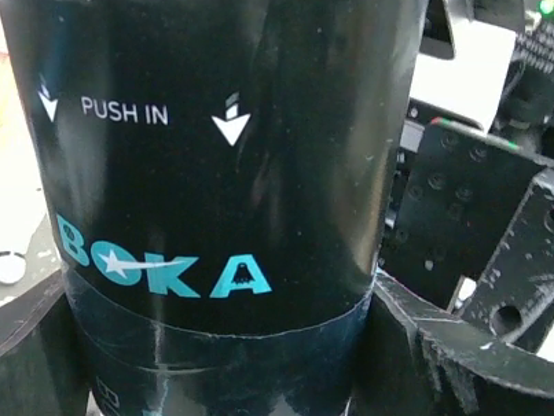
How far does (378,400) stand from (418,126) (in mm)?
113

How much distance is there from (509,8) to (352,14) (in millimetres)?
126

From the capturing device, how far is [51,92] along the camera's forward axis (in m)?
0.070

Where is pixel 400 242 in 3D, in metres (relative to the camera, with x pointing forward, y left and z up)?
(0.202, -0.044, -0.013)

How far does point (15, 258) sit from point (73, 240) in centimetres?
41.6

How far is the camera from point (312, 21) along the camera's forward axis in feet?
0.207

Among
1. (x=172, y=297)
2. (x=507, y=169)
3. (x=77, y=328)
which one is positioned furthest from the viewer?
(x=507, y=169)

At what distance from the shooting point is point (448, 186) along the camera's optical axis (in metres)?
0.187

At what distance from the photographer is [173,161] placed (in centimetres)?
7.0

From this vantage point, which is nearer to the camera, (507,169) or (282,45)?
(282,45)

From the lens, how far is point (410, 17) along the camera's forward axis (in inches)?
2.90

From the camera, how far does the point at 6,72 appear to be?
420 millimetres

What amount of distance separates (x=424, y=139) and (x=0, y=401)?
0.507ft

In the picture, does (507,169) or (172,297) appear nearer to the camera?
(172,297)

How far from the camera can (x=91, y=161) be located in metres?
0.073

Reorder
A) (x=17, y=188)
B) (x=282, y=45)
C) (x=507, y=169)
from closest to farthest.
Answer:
(x=282, y=45)
(x=507, y=169)
(x=17, y=188)

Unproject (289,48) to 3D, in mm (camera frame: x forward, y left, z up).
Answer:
(64, -1, 19)

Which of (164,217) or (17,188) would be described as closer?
(164,217)

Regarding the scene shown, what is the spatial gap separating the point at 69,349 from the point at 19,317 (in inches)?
0.66

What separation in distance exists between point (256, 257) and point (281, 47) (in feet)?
0.104

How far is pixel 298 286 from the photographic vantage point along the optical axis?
0.088 meters

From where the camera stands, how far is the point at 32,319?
0.094 meters

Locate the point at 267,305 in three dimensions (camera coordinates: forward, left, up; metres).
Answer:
(0.087, 0.002, -0.016)
